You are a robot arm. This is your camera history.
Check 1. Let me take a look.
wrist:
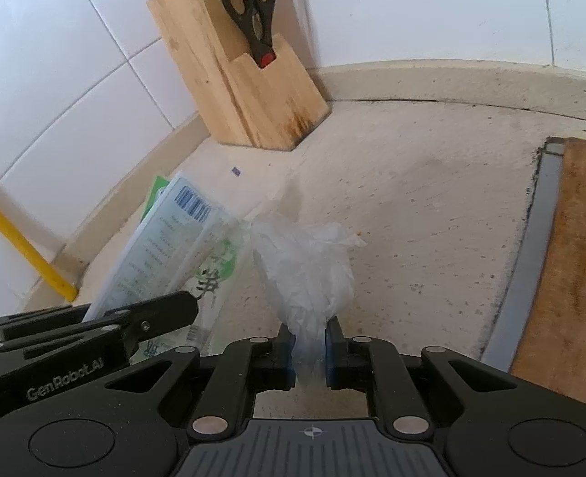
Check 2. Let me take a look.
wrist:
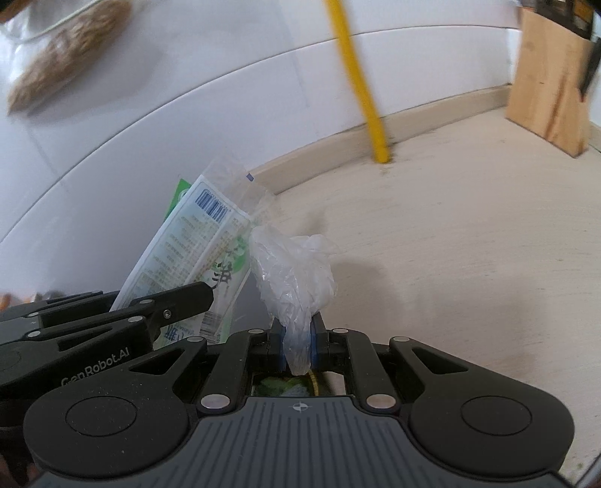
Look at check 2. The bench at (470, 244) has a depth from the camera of twenty-two centimetres.
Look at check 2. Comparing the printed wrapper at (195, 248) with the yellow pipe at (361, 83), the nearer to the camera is the printed wrapper.
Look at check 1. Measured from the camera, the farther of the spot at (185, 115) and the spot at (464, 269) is the spot at (185, 115).
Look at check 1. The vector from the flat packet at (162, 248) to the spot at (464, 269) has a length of seventeen centimetres.
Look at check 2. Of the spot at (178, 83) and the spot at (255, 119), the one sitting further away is the spot at (255, 119).
